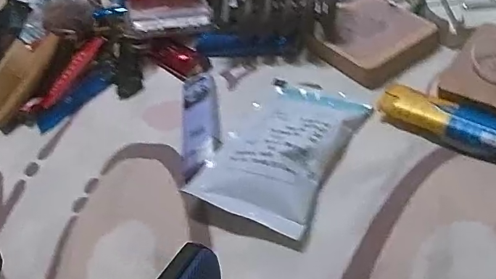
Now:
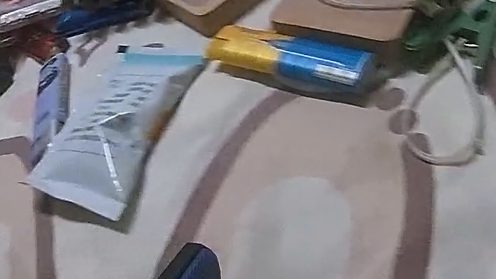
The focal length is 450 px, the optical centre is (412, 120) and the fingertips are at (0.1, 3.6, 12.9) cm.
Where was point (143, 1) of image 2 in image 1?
[295, 40]
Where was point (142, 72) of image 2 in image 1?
[308, 109]
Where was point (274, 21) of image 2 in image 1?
[440, 88]
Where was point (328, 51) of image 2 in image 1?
[490, 122]
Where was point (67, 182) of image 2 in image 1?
[238, 199]
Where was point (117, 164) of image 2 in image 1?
[297, 191]
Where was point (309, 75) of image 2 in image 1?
[475, 140]
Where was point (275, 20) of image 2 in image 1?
[441, 87]
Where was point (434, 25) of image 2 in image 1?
out of view
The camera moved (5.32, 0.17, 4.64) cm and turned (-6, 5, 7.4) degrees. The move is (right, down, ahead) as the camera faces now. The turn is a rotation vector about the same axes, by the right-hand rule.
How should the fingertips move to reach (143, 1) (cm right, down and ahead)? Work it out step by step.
In image 1: (295, 40)
Lens distortion: too large to triangulate
Depth by eye: about 23.2 cm
Right of the camera: about -16.4 cm
Down from the camera: about -7.3 cm
Offset = (right, down, depth) - fingertips = (-16.4, -7.3, 23.2) - (0.1, 3.6, 12.9) = (-16.5, -10.9, 10.3) cm
Between the fingers? no
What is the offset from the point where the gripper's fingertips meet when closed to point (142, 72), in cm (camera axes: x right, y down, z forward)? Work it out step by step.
In image 1: (308, 109)
Lens distortion: too large to triangulate
Depth by eye: about 19.1 cm
Right of the camera: about -13.2 cm
Down from the camera: about -2.4 cm
Offset = (right, down, depth) - fingertips = (-13.2, -2.4, 19.1) - (0.1, 3.6, 12.9) = (-13.3, -6.0, 6.2) cm
Between the fingers? no
